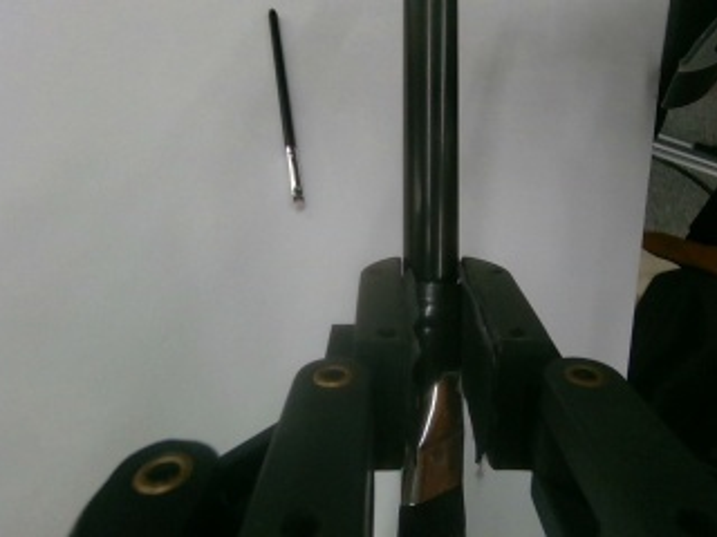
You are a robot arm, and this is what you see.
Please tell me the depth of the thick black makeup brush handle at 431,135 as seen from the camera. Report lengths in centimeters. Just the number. 8.3
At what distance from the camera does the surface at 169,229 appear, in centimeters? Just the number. 23.0
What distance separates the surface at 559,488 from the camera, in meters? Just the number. 0.063
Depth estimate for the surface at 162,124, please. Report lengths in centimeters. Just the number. 25.9
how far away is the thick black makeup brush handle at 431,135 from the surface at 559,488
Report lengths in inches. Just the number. 2.3
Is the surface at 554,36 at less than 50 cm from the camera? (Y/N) Y
